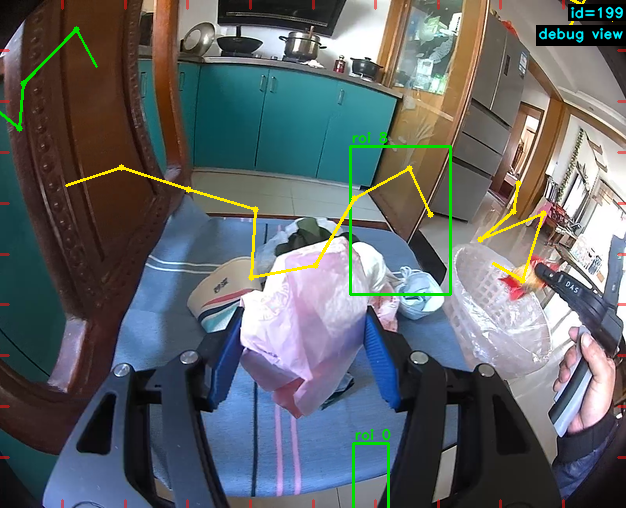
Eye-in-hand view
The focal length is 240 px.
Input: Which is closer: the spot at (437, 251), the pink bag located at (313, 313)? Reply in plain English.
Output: The pink bag located at (313, 313) is closest.
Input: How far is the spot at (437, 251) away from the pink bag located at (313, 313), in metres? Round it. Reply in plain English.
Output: Straight line: 1.5 m.
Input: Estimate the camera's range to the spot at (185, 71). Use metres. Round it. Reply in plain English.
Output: 0.8 m or so.
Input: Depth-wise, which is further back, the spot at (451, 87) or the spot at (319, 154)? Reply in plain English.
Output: The spot at (319, 154).
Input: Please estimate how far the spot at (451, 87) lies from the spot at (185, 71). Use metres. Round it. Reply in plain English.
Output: Around 1.3 m.
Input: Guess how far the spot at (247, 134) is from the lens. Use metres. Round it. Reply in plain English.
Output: The camera is 1.3 m from the spot at (247, 134).
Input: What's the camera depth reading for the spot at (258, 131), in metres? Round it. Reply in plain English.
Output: Roughly 1.3 m from the viewpoint.
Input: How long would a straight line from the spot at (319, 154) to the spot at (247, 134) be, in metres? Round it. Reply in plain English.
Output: ~0.5 m
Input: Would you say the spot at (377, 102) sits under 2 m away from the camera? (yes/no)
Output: yes
